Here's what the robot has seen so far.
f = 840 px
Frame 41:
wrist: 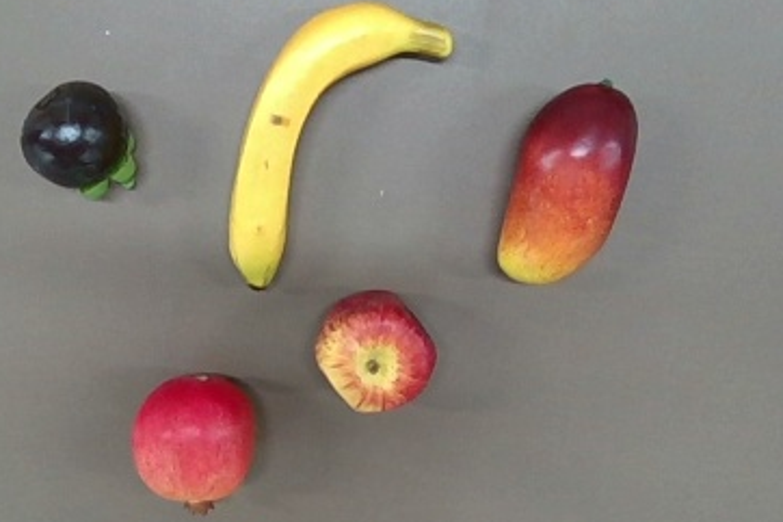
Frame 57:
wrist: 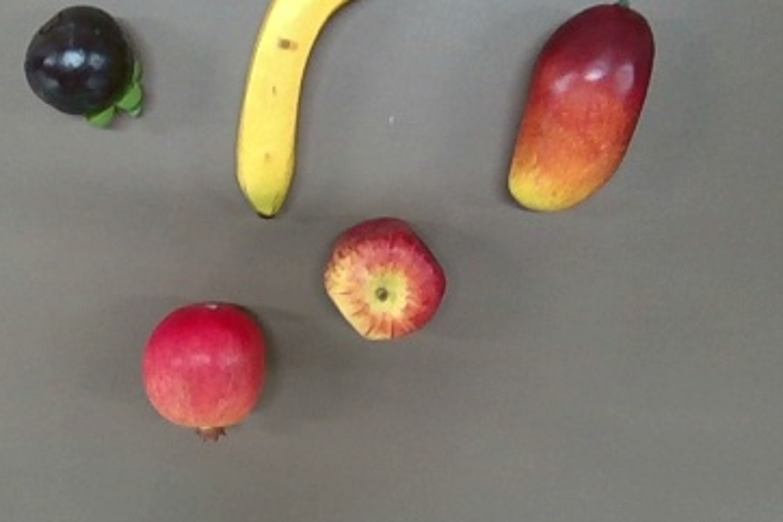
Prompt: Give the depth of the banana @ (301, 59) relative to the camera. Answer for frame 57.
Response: roughly 474 mm

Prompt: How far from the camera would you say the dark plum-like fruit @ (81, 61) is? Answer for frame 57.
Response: roughly 465 mm

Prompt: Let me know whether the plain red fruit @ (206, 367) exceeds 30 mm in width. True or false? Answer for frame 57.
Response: true

